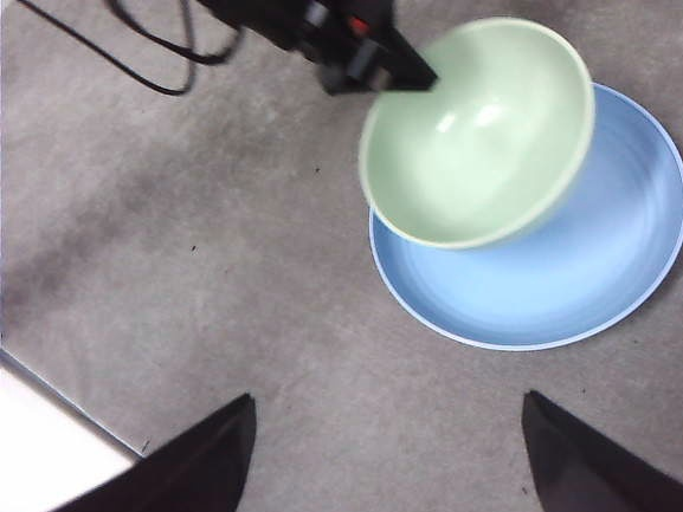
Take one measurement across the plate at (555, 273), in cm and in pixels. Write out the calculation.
Physical size ≈ 19.1 cm
Edge pixels: (410, 313), (682, 161)
Size in pixels = sqrt((682 - 410)^2 + (313 - 161)^2) = 312 px
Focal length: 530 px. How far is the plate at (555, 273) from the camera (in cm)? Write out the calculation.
Distance from the camera = focal length * physical size / size in pixels = 530 * 19.1 / 312 = 32.4 cm
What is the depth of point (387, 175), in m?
0.34
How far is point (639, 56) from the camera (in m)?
0.39
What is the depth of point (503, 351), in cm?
34.0
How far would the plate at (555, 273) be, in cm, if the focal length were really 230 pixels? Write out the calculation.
Distance from the camera = focal length * physical size / size in pixels = 230 * 19.1 / 312 = 14.1 cm
